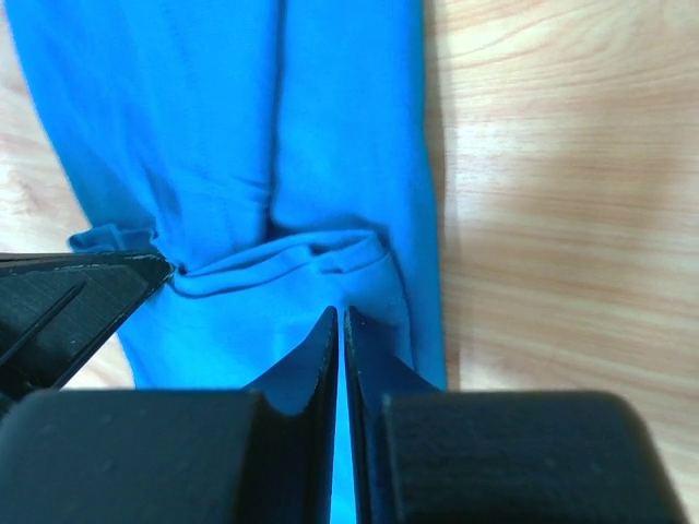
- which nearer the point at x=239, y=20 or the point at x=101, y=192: The point at x=239, y=20.
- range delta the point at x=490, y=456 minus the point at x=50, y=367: -15 centimeters.
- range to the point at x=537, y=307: 12 centimeters.
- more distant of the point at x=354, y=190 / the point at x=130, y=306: The point at x=130, y=306.
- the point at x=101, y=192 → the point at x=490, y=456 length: 24 centimeters.
